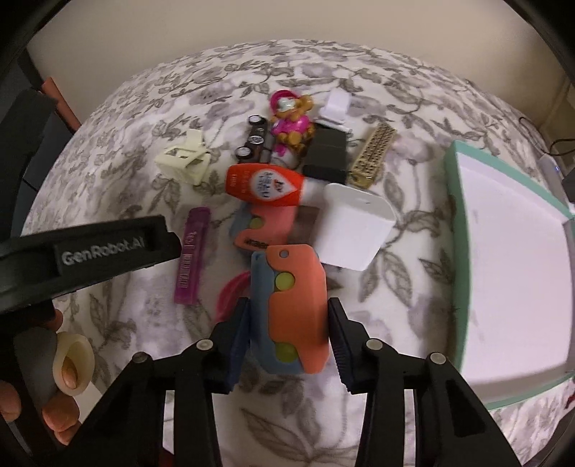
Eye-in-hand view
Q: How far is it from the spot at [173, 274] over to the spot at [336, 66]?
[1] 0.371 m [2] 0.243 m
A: 1
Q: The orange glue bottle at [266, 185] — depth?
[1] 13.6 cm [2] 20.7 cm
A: 1
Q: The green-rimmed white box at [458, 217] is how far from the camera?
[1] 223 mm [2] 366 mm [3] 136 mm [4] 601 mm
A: 3
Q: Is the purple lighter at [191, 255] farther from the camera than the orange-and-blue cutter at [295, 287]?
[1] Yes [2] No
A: 1
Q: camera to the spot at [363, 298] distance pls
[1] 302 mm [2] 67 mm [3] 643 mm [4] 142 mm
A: 4
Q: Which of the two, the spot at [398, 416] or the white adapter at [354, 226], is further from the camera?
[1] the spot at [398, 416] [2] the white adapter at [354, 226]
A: 2
